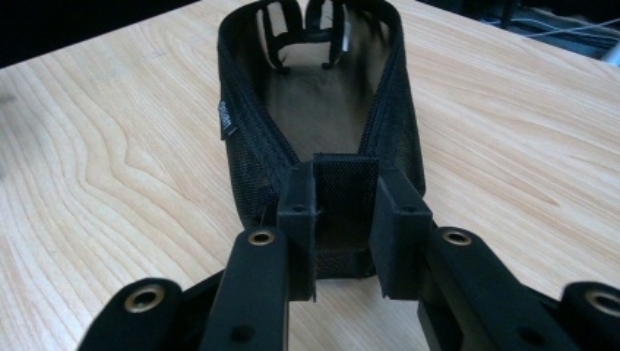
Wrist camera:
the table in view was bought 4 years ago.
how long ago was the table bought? 4 years ago
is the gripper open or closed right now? at least partly open
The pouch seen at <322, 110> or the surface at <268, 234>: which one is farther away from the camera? pouch seen at <322, 110>
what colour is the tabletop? light tan, wood-look
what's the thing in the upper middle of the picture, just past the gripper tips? it's a black mesh pouch with its top open.
